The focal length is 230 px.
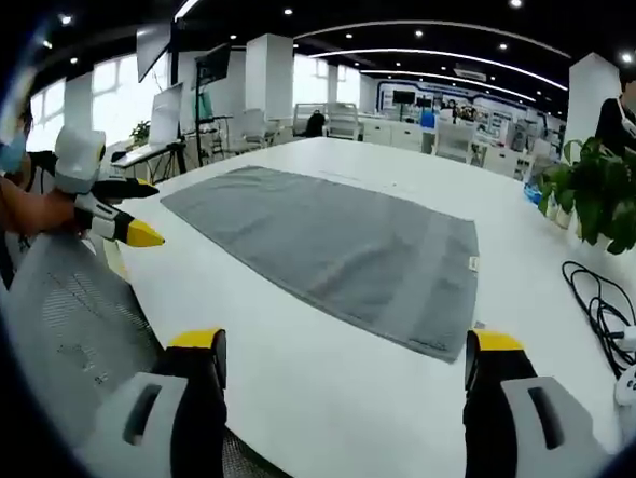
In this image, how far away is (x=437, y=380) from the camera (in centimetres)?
16.1

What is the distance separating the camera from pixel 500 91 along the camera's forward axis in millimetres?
3851

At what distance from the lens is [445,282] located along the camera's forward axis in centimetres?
26.9

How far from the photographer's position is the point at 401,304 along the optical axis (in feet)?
0.802

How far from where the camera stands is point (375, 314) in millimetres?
236

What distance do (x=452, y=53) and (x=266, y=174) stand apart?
538.1cm

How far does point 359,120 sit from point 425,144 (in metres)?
0.969

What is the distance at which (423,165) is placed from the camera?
30.71 inches

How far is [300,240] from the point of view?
1.181 feet

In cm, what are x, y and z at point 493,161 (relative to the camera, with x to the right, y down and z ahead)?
(196.3, -87.5, 190.4)

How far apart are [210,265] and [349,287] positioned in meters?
0.201

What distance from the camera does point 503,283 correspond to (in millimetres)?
252

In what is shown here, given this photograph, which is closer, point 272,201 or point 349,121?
point 272,201

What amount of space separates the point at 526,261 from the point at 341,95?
7107mm

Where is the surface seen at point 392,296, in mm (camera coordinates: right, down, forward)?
(89, 69, 257)

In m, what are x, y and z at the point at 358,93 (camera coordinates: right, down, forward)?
(1.156, -4.478, 5.904)

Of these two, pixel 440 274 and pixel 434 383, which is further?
pixel 440 274

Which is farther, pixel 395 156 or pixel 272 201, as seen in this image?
pixel 395 156

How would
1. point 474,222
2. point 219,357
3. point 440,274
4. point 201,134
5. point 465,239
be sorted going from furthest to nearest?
point 201,134, point 474,222, point 465,239, point 440,274, point 219,357

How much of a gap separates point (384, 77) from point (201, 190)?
24.705ft

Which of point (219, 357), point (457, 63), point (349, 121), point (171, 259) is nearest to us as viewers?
point (219, 357)

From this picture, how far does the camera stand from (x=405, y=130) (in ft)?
7.888

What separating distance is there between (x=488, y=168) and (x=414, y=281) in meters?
2.633
